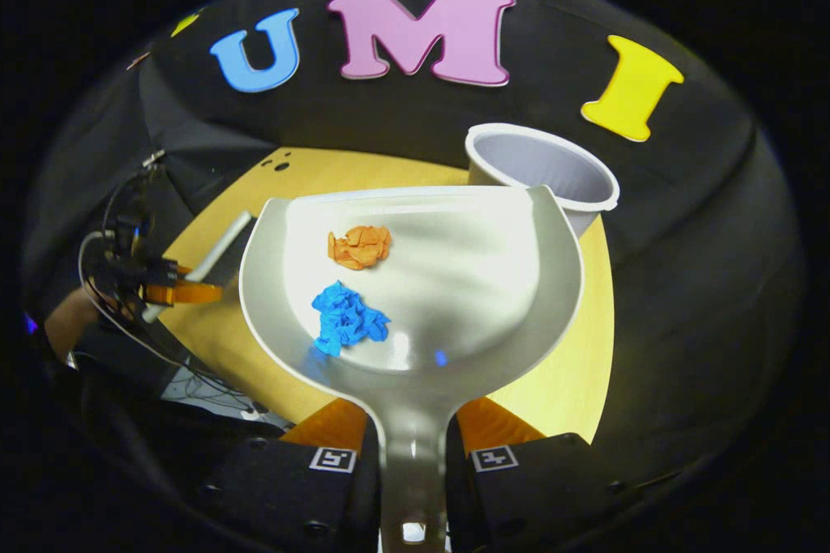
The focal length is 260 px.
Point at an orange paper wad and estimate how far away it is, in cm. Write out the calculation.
Position in the image: (359, 247)
Endpoints: (327, 248), (389, 248)
Span in the image = 389 - 327 = 62 px
Actual span ≈ 4.3 cm
Depth = focal length × actual span / span in the image = 260 × 4.3 / 62 = 18.0 cm
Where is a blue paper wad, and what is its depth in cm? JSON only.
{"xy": [347, 319], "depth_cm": 15.7}
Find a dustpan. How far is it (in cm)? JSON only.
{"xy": [457, 296], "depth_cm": 16.5}
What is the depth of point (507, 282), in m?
0.164
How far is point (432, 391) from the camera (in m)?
0.120
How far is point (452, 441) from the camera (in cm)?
7.9
